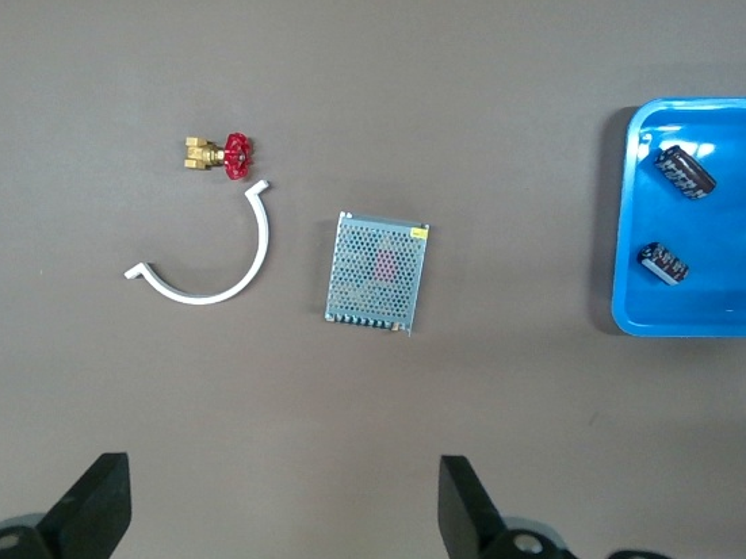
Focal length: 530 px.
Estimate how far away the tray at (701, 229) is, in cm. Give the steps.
Actual size ≈ 26.4 cm
Opposite edges: (678, 99), (678, 336)
Size in pixels = 336 − 99 = 237 px
Distance = focal length × actual size / size in pixels = 530 × 26.4 / 237 = 59.0 cm
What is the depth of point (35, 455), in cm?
67.7
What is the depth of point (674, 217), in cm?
60.7
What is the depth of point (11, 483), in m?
0.68
